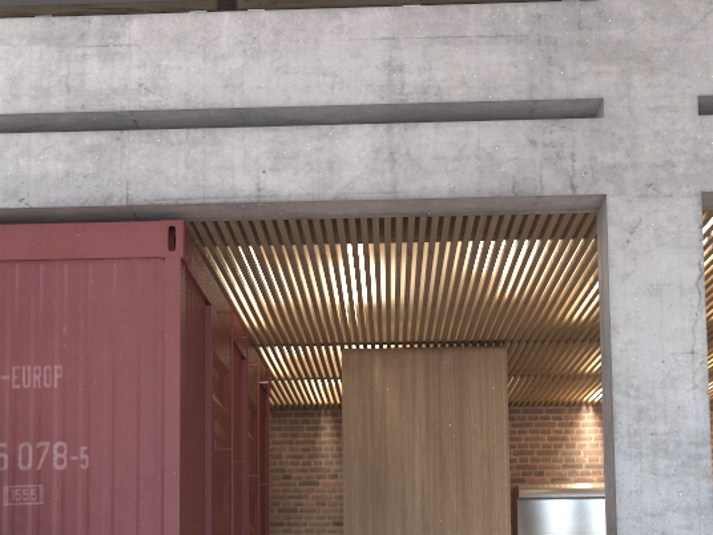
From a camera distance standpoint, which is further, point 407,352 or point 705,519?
point 407,352

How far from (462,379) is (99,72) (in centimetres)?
468

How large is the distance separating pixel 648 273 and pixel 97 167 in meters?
3.18

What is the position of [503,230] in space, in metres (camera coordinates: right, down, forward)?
(0.91, -0.22, 7.39)

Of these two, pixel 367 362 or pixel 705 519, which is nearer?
pixel 705 519

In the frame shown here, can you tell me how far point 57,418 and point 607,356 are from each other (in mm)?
3153

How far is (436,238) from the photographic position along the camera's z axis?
7.68 meters

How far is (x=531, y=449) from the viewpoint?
1419cm

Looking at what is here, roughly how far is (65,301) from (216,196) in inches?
41.8

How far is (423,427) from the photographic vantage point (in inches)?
407

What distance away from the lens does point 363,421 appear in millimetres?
10356

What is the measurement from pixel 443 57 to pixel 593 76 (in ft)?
2.82

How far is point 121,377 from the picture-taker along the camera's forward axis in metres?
6.68

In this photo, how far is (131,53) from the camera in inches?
278

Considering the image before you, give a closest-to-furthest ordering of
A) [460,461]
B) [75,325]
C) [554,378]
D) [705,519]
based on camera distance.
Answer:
[705,519] → [75,325] → [460,461] → [554,378]

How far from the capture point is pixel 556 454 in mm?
14165

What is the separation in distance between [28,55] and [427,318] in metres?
4.75

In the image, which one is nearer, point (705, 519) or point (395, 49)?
point (705, 519)

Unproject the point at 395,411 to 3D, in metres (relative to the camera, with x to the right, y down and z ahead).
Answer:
(0.35, 1.28, 10.38)

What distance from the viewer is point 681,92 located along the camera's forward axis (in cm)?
689

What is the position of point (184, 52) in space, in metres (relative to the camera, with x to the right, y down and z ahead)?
(-1.00, -1.21, 7.06)

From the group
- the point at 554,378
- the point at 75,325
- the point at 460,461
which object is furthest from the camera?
the point at 554,378

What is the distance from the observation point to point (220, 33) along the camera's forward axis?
279 inches
